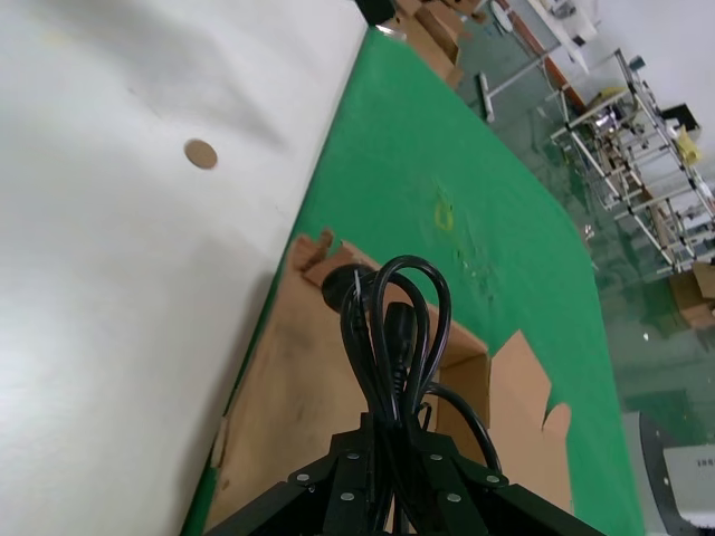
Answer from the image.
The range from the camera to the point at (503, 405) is 38.3 cm.
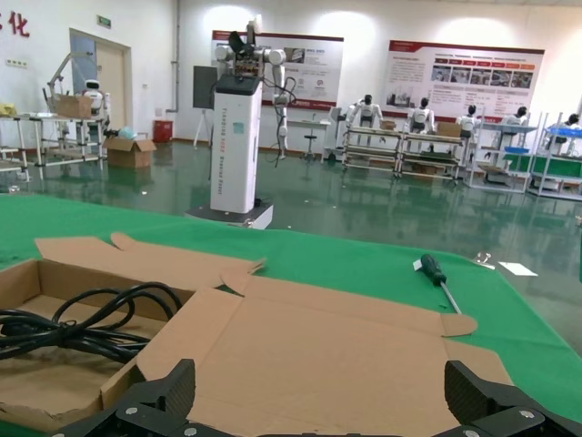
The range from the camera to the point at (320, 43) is 615.8 cm.
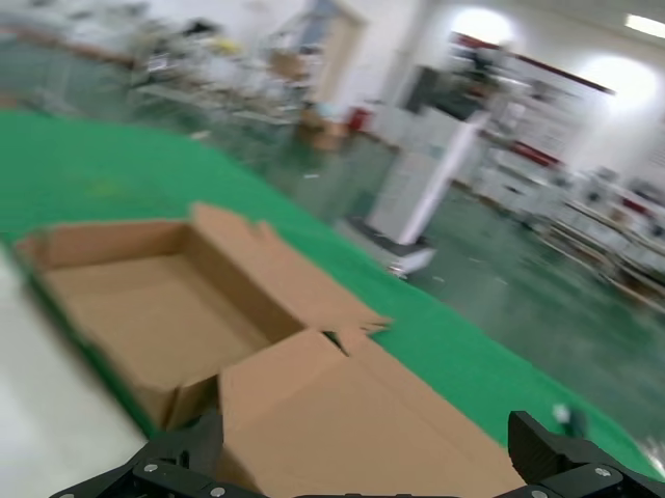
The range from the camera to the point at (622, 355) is 345.4 cm.
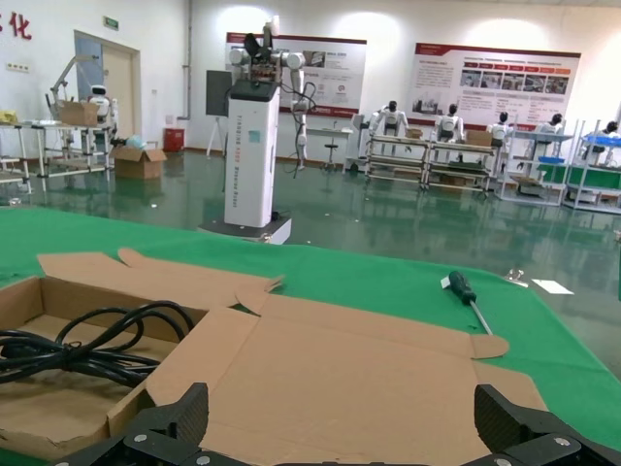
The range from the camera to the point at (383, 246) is 342.3 cm.
